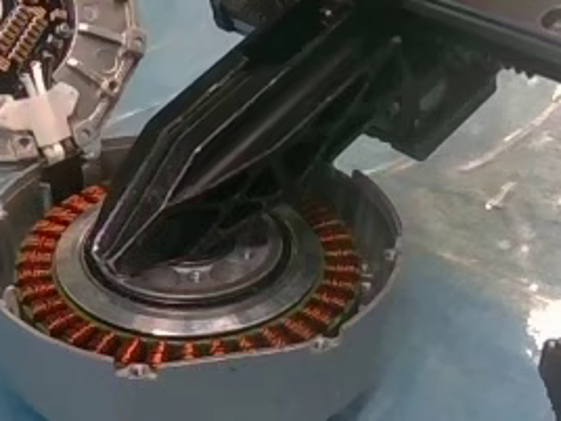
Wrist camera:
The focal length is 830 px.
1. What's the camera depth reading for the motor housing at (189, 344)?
Seen from the camera, the motor housing at (189, 344) lies at a depth of 153 mm.
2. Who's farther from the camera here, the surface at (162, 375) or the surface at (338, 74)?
As for the surface at (162, 375) and the surface at (338, 74), the farther away is the surface at (338, 74).
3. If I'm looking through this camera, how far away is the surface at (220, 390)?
Measured from the camera, the surface at (220, 390) is 147 mm away.
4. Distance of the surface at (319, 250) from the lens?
Looking through the camera, the surface at (319, 250) is about 177 mm away.
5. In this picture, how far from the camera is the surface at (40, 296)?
The surface at (40, 296) lies at roughly 162 mm from the camera.
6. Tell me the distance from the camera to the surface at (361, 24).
Judging by eye, the surface at (361, 24) is 172 mm from the camera.
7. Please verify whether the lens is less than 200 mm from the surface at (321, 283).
yes
